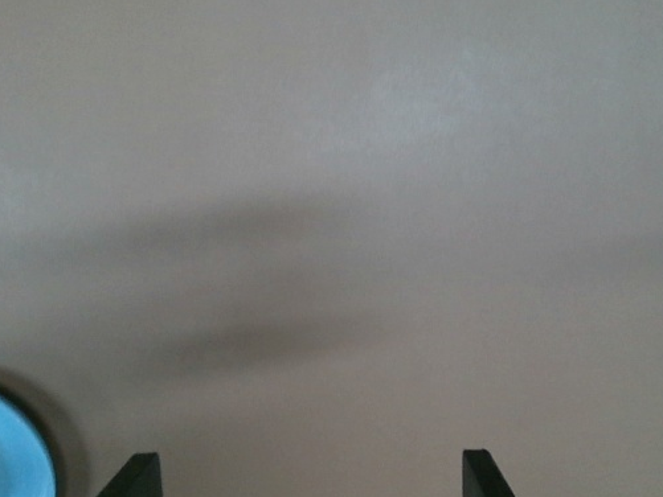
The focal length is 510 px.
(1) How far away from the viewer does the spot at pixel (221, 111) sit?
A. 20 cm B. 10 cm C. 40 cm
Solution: C
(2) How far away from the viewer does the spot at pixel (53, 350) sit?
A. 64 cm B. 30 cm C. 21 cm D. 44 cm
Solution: D
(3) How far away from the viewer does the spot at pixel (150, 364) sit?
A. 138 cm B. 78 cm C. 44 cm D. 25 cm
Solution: C
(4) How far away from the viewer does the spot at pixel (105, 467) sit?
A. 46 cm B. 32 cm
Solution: A
